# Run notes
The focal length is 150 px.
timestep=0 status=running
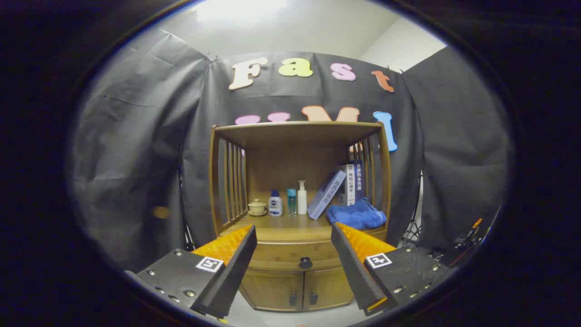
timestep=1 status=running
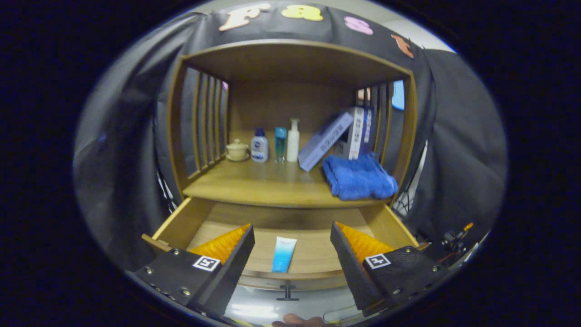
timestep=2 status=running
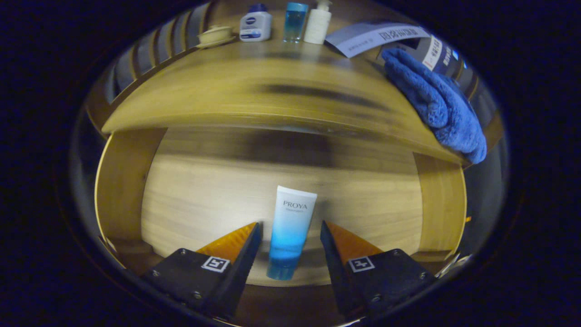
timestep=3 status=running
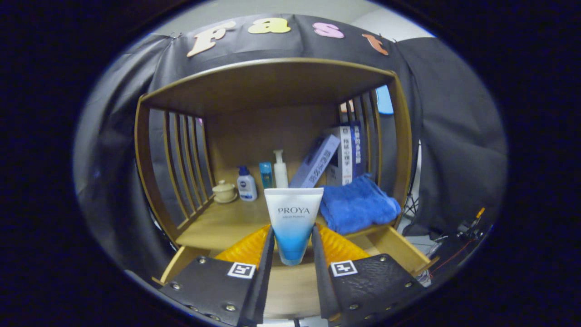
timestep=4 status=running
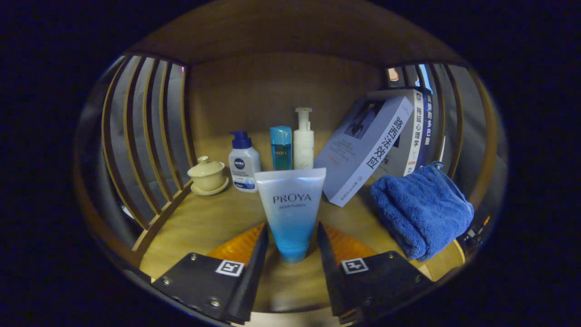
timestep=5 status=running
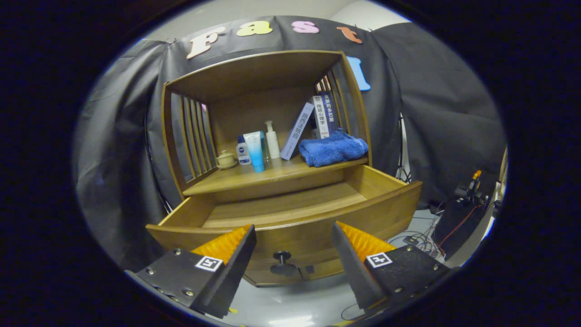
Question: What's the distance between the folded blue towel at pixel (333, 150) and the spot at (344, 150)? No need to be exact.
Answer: 3cm

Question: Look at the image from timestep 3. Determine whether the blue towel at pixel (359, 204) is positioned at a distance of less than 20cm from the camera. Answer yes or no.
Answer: no

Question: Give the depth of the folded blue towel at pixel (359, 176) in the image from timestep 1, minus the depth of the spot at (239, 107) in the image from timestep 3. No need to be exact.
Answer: -12cm

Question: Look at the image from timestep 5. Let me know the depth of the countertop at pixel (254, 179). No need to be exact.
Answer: 36cm

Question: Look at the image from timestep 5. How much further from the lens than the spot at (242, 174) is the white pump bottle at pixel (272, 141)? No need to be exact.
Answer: 17cm

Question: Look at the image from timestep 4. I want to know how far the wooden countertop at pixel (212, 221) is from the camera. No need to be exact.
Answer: 20cm

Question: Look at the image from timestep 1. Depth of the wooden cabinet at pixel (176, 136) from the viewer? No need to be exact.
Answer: 24cm

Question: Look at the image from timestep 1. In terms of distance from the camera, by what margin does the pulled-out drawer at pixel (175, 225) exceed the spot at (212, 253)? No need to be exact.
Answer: 15cm

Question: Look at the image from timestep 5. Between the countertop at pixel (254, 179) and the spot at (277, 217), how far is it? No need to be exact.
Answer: 13cm

